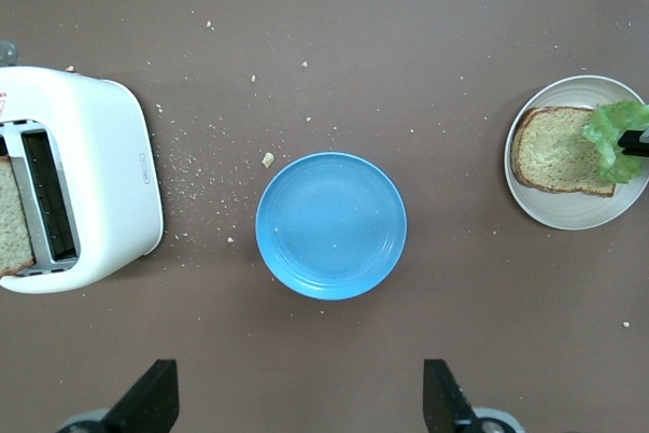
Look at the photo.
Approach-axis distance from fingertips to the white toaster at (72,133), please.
about 23.8 centimeters

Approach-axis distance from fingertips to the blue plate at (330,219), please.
about 40.3 centimeters

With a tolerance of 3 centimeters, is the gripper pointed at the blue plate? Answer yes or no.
yes

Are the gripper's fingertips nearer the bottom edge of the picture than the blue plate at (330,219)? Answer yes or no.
yes

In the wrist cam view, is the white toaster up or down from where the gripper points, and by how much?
11.5 centimeters up

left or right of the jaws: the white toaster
left

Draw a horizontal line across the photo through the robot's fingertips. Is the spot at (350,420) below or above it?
below

